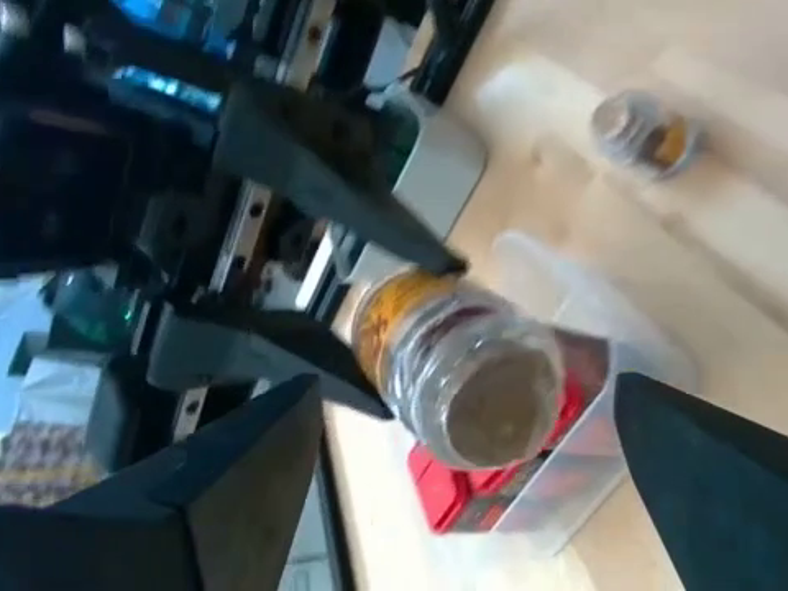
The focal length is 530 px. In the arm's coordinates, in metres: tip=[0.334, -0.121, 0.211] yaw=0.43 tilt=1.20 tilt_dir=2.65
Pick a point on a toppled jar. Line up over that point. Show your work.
Toppled jar: pixel (458, 358)
Where the gripper would land: (478, 393)
Offset right in the image ~ 0.000 m
Offset up in the image ~ 0.007 m
Image right, in the arm's axes = (cos(yaw), sin(yaw)) = (cos(0.43), sin(0.43)) = (0.909, 0.417)
Image up, in the arm's axes = (-sin(yaw), cos(yaw)) = (-0.417, 0.909)
Move = offset right * image right + offset up * image up = 0.000 * (0.909, 0.417) + 0.007 * (-0.417, 0.909) = (-0.003, 0.006) m
Target = tip + move = (0.334, -0.121) + (-0.003, 0.006) = (0.331, -0.115) m
Length of the move = sqrt((-0.003)**2 + 0.006**2) = 0.007 m
Lined up before the move (within 0.02 m)? 0.007 < 0.02, so yes
